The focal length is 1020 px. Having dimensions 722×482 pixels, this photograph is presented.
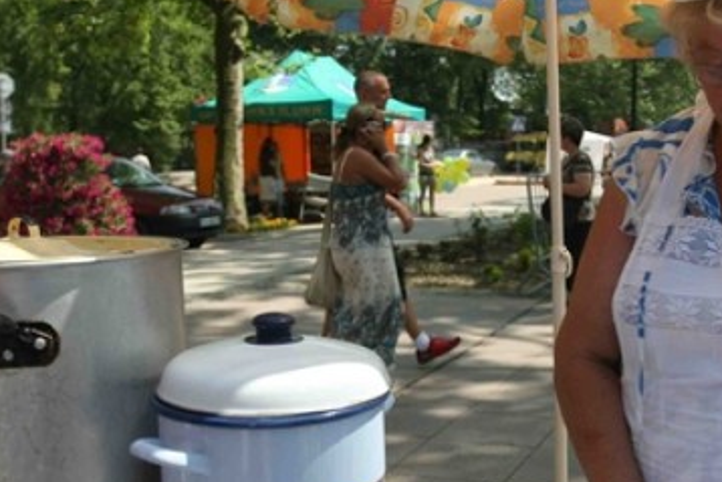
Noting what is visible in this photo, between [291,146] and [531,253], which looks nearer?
[531,253]

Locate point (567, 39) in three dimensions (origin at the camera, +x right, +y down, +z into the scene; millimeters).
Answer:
(513, -499, 2529)

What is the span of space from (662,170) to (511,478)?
317cm

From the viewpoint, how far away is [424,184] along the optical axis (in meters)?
20.8

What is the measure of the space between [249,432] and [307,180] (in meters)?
18.5

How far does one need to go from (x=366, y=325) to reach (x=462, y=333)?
230 cm

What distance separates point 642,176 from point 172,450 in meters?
0.86

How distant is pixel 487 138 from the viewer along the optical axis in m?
55.8

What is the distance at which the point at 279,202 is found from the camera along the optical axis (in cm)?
1912

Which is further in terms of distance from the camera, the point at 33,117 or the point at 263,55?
the point at 33,117

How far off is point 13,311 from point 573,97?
161ft

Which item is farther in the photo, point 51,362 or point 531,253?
point 531,253

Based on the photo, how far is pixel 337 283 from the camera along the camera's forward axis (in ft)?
18.7

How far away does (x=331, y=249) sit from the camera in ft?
18.5

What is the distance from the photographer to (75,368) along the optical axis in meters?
1.34

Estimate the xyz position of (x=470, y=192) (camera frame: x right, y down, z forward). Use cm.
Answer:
(313, -137, 2906)

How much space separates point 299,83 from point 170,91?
1075 inches

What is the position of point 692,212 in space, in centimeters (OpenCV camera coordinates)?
(51, -4, 154)

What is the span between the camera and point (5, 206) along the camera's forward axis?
7538 millimetres

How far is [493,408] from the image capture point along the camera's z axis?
18.8 ft

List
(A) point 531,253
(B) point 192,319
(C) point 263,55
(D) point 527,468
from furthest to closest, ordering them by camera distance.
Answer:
1. (C) point 263,55
2. (A) point 531,253
3. (B) point 192,319
4. (D) point 527,468

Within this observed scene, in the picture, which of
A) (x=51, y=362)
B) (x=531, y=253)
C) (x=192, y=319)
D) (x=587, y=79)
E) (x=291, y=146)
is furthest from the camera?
(x=587, y=79)

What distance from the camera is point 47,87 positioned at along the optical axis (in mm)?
46997
